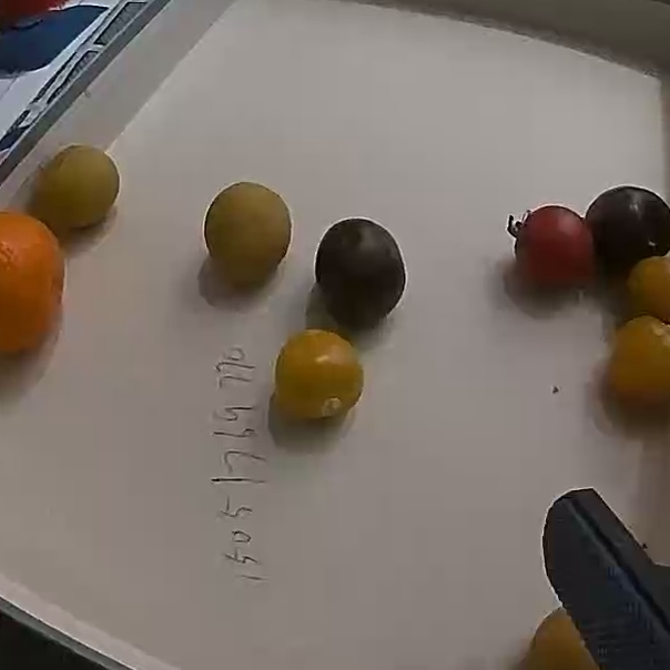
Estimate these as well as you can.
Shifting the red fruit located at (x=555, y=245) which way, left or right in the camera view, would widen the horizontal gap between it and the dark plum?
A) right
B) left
A
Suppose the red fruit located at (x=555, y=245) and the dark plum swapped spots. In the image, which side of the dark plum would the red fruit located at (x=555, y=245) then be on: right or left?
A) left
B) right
A
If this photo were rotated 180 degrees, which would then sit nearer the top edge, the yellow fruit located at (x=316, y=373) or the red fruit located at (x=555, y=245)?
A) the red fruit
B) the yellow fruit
B
